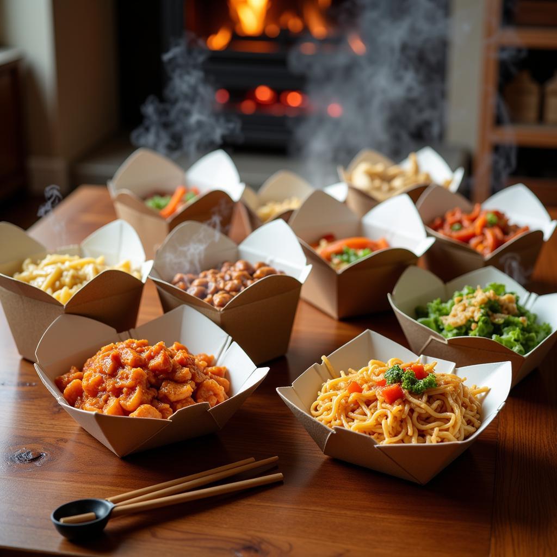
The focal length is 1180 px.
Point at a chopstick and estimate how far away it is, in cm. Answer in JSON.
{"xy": [174, 486], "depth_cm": 89.3}
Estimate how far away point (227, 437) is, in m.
0.97
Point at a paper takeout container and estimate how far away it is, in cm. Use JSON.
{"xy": [167, 329], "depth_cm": 106.1}
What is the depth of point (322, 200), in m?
1.31
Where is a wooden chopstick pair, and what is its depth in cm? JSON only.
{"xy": [180, 486], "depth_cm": 89.3}
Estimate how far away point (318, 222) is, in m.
1.32
